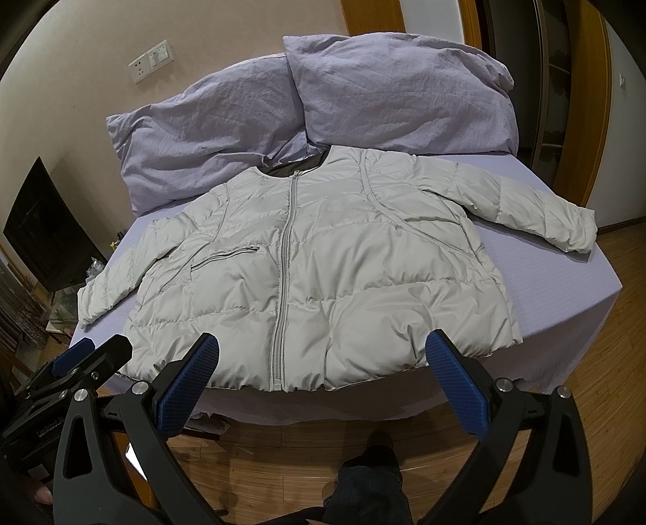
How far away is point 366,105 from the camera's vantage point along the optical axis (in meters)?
0.51

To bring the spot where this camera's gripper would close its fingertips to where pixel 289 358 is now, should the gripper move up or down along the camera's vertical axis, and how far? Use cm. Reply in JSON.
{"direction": "down", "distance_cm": 7.1}

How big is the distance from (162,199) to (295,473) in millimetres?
1137

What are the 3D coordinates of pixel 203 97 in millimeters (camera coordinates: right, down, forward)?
(-298, -416, 487)

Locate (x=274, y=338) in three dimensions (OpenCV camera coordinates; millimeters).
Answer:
(-55, 92, 289)

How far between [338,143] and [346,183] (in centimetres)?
16.9

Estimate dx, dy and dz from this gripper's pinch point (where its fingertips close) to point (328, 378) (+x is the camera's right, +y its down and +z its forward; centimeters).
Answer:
(0.6, 8.1, 10.5)

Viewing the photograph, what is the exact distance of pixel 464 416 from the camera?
70 mm

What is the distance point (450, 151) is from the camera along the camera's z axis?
1.836ft

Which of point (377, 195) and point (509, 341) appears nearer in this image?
point (509, 341)

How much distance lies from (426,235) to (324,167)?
0.31 metres

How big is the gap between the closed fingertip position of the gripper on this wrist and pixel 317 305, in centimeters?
18.7

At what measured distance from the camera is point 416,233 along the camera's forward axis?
0.38 metres

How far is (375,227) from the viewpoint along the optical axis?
376 mm

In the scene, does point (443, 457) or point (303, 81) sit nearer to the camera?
point (303, 81)

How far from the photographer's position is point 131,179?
592mm

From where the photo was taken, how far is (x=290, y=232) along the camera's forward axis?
0.42 meters

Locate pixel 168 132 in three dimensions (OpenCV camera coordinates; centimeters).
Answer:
(-43.0, -36.5, 54.8)

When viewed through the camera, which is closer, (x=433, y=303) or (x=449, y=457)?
(x=433, y=303)

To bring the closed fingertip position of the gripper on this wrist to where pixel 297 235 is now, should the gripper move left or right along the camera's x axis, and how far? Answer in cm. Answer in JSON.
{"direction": "left", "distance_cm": 3.9}

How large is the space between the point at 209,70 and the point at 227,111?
182 millimetres

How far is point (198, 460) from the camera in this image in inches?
31.72

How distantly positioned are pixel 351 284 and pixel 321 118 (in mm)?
456

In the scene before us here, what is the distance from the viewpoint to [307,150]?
640 mm

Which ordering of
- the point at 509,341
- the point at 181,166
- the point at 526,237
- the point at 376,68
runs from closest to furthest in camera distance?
the point at 509,341, the point at 526,237, the point at 376,68, the point at 181,166

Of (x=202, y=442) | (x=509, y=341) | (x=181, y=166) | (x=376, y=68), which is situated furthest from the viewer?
(x=202, y=442)

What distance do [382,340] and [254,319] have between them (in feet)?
0.55
